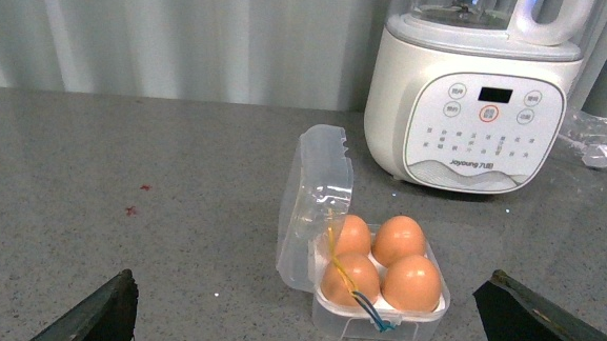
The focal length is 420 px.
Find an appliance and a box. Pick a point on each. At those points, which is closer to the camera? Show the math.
Appliance: pixel (484, 41), depth ≈ 42.2 cm
Box: pixel (318, 192), depth ≈ 25.0 cm
Comparison: 25.0 < 42.2
Closer: box
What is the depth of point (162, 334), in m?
0.308
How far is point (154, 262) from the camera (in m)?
0.373
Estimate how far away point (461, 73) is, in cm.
40.3
